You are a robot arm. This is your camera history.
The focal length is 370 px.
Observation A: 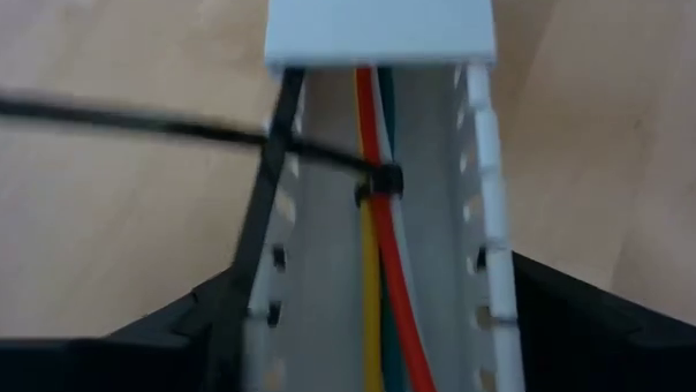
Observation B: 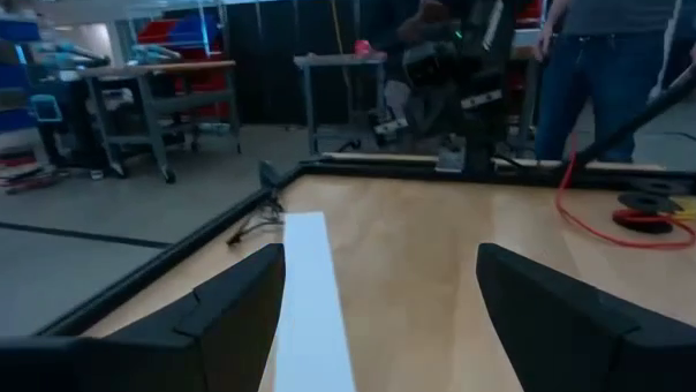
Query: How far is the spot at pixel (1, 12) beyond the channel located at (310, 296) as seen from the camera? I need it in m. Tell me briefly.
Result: Around 4.002 m deeper.
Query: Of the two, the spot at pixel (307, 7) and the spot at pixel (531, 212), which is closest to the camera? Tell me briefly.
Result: The closer one is the spot at pixel (531, 212).
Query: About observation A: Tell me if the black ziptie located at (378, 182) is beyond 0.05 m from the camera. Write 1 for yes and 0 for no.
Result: 1
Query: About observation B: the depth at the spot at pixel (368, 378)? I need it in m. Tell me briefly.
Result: Roughly 0.290 m from the viewpoint.
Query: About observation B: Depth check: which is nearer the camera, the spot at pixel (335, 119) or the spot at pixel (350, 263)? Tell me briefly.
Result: The spot at pixel (350, 263) is closer.
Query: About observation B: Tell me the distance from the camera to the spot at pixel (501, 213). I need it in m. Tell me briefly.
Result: I'd say 0.571 m.
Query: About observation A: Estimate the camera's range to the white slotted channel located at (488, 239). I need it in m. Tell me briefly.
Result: Somewhere near 0.081 m.
